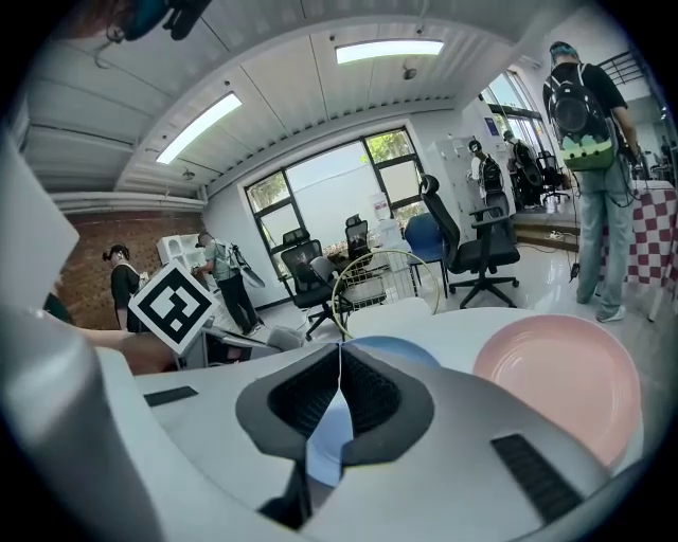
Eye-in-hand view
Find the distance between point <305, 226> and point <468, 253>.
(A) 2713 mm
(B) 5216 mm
(A) 2713 mm
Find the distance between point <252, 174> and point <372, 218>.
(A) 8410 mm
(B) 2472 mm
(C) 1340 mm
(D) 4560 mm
(B) 2472 mm
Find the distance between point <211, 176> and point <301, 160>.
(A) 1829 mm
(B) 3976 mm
(A) 1829 mm
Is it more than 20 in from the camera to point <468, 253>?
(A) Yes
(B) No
(A) Yes
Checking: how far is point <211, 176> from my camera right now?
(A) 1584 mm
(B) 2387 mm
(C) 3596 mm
(B) 2387 mm
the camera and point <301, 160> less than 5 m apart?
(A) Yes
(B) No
(A) Yes
